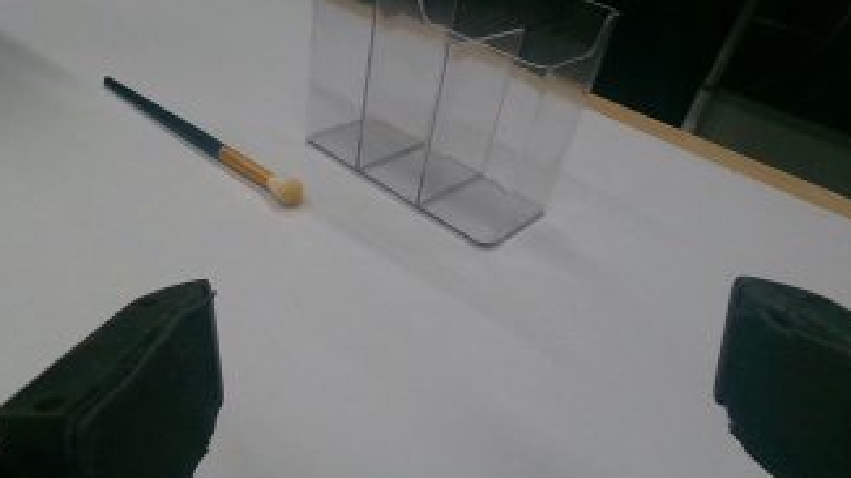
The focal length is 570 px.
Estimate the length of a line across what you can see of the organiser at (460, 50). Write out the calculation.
Physical span: about 13.1 cm
Opposite edges: (314, 45), (570, 135)
Apparent span = sqrt((570 - 314)^2 + (135 - 45)^2) = 271 px
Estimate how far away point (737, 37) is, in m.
1.46
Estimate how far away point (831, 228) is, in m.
0.35
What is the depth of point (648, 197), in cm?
33.4
